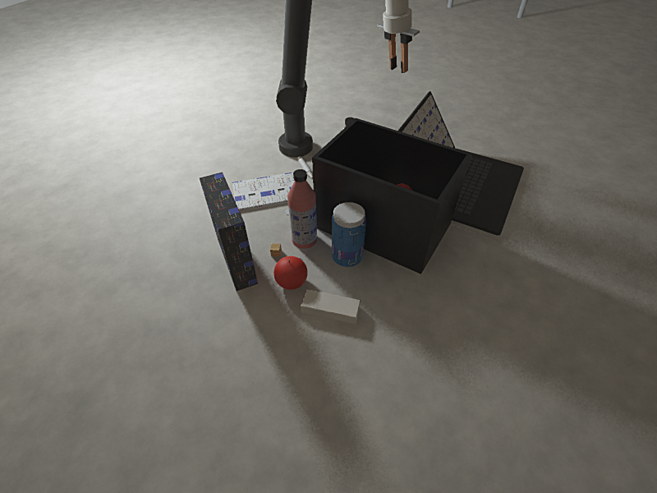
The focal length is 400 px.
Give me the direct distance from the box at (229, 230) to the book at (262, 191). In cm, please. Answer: roughly 37.9 centimetres
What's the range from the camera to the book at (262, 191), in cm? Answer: roughly 112.9 centimetres
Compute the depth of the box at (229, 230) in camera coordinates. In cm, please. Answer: roughly 77.2 centimetres
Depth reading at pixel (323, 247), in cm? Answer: roughly 99.7 centimetres
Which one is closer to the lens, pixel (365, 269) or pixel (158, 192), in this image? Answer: pixel (365, 269)
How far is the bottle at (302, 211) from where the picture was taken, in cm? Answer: roughly 90.2 centimetres
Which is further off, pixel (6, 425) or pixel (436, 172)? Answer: pixel (436, 172)
